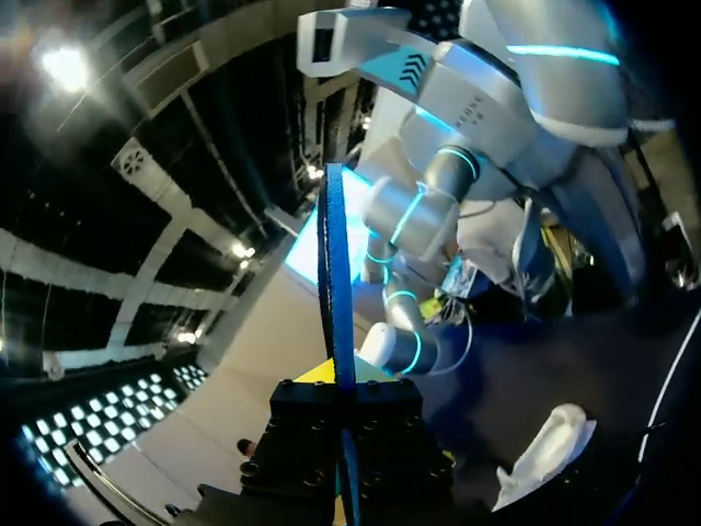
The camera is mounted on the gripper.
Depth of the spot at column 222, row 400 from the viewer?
201.5 centimeters, roughly.

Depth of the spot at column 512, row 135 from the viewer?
28.5 centimeters, roughly.

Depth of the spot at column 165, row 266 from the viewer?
429.0 centimeters, roughly.

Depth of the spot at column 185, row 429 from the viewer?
146.3 centimeters, roughly.

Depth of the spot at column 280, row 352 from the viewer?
234.1 centimeters, roughly.

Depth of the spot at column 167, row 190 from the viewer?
333.7 centimeters, roughly.

